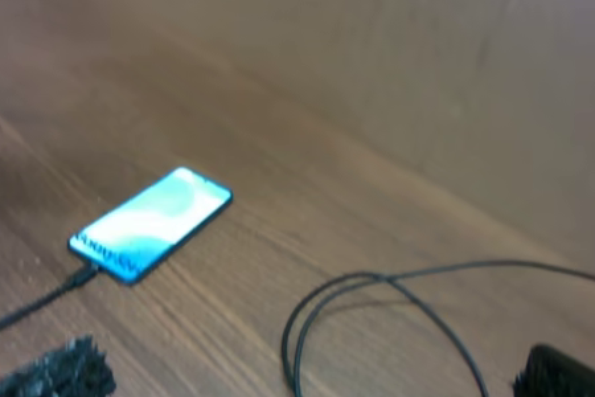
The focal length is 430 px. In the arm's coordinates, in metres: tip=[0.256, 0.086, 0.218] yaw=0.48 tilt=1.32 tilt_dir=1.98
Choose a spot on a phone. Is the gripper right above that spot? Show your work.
Phone: at (126, 242)
Spot straight below the gripper: below the picture
Gap right in the picture: about -0.119 m
Gap up in the picture: about 0.226 m
Picture right, in the arm's axes = (cos(yaw), sin(yaw)) = (cos(0.48), sin(0.48)) = (0.887, 0.462)
Picture up, in the arm's axes = (-sin(yaw), cos(yaw)) = (-0.462, 0.887)
Move = gap right * picture right + gap up * picture up = -0.119 * (0.887, 0.462) + 0.226 * (-0.462, 0.887) = (-0.210, 0.145) m
New position = tip + move = (0.256, 0.086) + (-0.210, 0.145) = (0.046, 0.231) m
Length of the move = sqrt((-0.210)^2 + 0.145^2) = 0.255 m
Lined up (within 0.02 m)? 0.255 >= 0.02, so no
